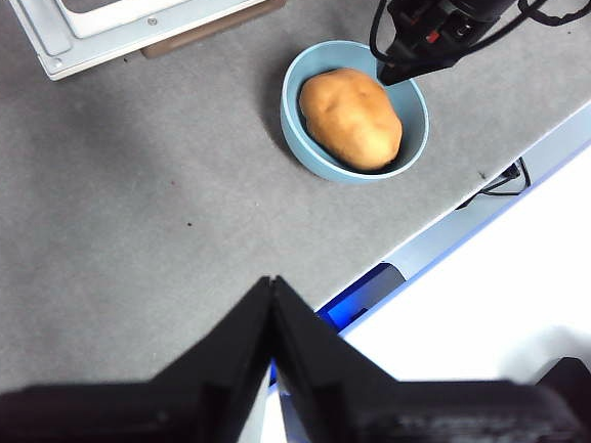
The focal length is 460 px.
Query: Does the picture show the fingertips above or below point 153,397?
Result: Above.
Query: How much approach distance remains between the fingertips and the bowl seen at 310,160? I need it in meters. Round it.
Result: Approx. 0.25 m.
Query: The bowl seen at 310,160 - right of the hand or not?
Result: Yes.
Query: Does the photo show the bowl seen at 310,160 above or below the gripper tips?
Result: Above.
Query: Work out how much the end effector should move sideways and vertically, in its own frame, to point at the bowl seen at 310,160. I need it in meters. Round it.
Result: Right 0.03 m; down 0.03 m.
